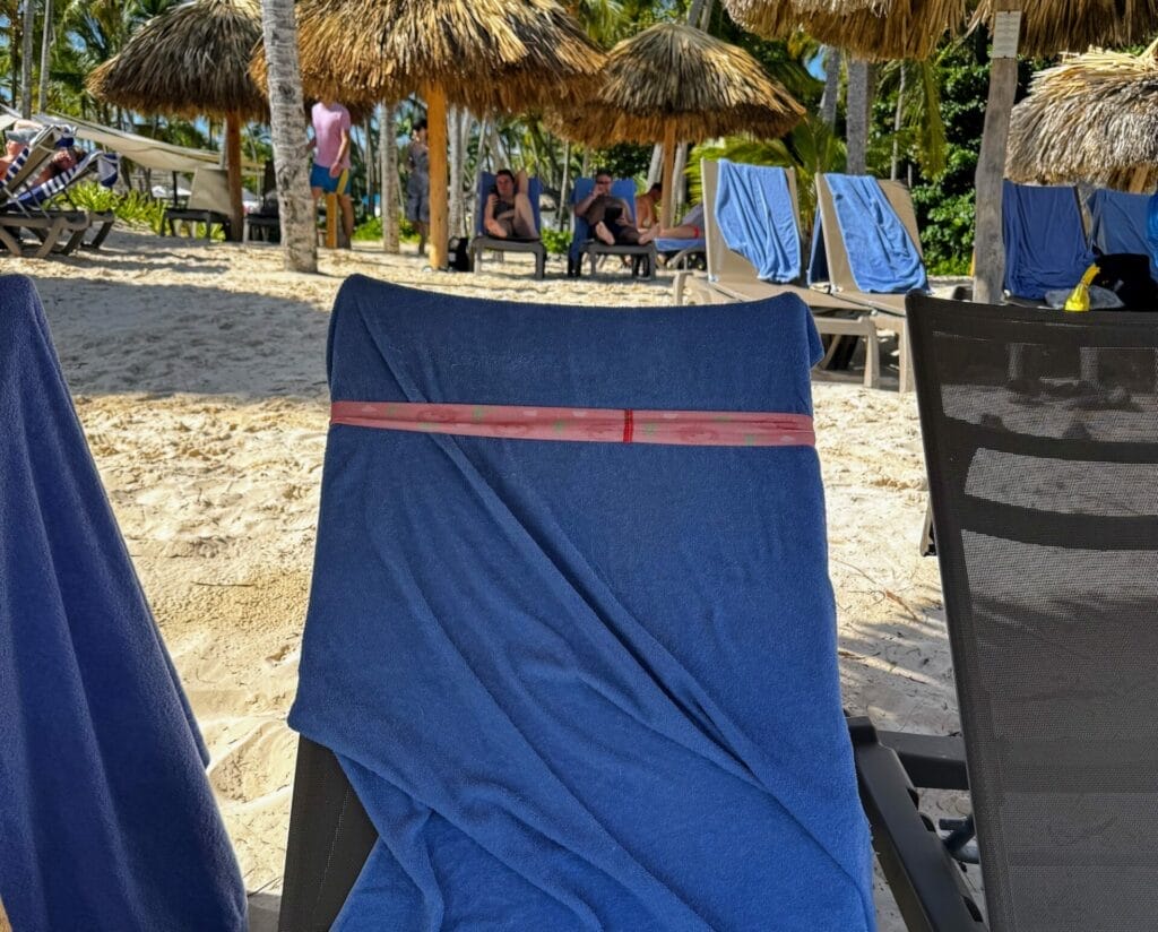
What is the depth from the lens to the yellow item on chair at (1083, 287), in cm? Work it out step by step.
Opposite edges: (1092, 262), (1080, 312)
Real size parallel to the image plane ~ 24.1 cm
Apparent size = sqrt((1092 - 1080)**2 + (312 - 262)**2) = 51 px
Focal length ~ 1080 px
Distance = focal length * real size / apparent size = 1080 * 24.1 / 51 = 510.4 cm
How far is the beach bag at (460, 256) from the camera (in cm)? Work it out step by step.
Opposite edges: (463, 236), (463, 272)
Real size parallel to the image plane ~ 37.9 cm
Apparent size = 272 - 236 = 36 px
Distance = focal length * real size / apparent size = 1080 * 37.9 / 36 = 1137.0 cm
